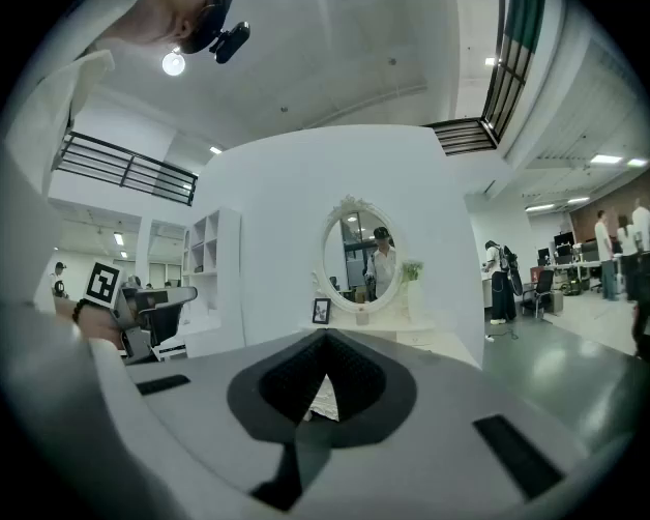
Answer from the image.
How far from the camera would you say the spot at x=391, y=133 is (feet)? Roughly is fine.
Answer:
3
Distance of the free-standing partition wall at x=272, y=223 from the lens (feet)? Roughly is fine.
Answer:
4
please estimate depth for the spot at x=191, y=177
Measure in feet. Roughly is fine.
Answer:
10
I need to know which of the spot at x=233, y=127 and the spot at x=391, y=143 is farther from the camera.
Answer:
spot at x=233, y=127
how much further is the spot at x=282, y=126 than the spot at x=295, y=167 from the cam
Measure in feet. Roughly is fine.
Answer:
8
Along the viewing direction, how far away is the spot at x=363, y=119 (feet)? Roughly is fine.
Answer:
11
